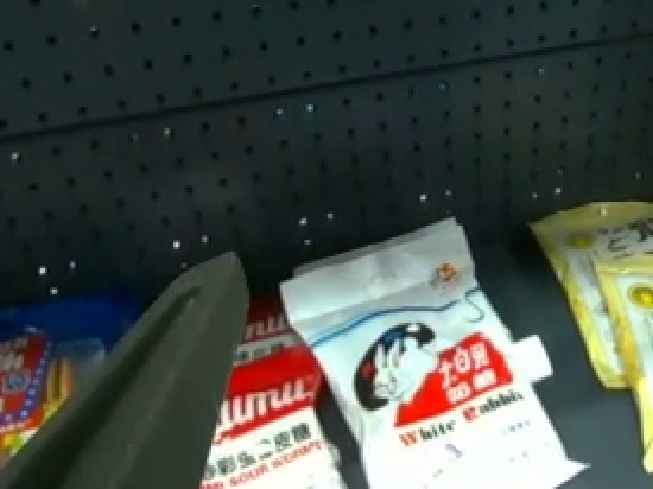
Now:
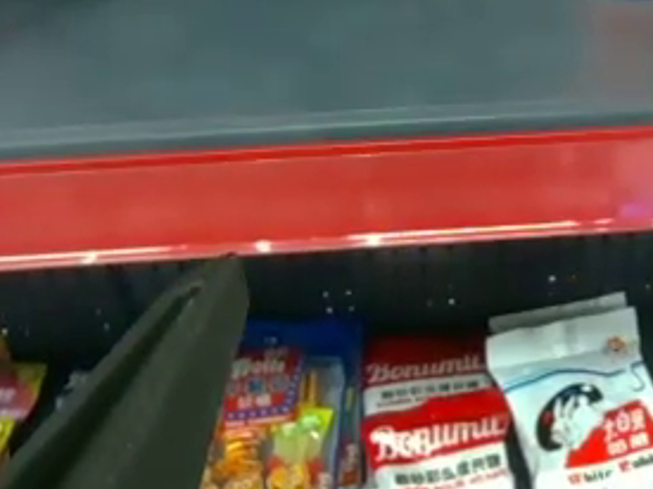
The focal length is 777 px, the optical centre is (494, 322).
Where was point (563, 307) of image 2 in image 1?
[381, 243]
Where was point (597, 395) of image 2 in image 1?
[427, 334]
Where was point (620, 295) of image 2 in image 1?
[448, 221]
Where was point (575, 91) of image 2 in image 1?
out of view
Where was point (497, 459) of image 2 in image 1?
[306, 430]
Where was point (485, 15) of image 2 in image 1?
out of view
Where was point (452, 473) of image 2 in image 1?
[251, 457]
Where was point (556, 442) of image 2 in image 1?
[381, 398]
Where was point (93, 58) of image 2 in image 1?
out of view
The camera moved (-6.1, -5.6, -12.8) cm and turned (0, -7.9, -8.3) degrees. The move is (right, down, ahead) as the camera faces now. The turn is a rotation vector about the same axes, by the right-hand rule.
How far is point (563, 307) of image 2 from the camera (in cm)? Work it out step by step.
In image 1: (381, 243)
Lens distortion: small
Without the rotation = (381, 243) rotated by (0, 7.9, 8.3) degrees = (501, 236)
Parallax in y = 236 - 307 = -71 px
Pixels from centre = 236 - 322 = -86 px
Depth = (focal length × move down - pixels from centre × move ahead) / parallax = (777 × (-5.6) - (-86) × (-12.8)) / (-71) = (-4351.2 - 1100.8) / (-71) = -5452 / (-71) = 76.8 cm
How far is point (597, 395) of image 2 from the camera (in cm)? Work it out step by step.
In image 1: (427, 334)
Lens distortion: small
Without the rotation = (427, 334) rotated by (0, 7.9, 8.3) degrees = (533, 332)
Parallax in x = 533 - 597 = -64 px
Pixels from centre = 533 - 494 = 39 px
Depth = (focal length × move right - pixels from centre × move ahead) / parallax = (777 × (-6.1) - 39 × (-12.8)) / (-64) = (-4739.7 - (-499.2)) / (-64) = -4240.5 / (-64) = 66.3 cm
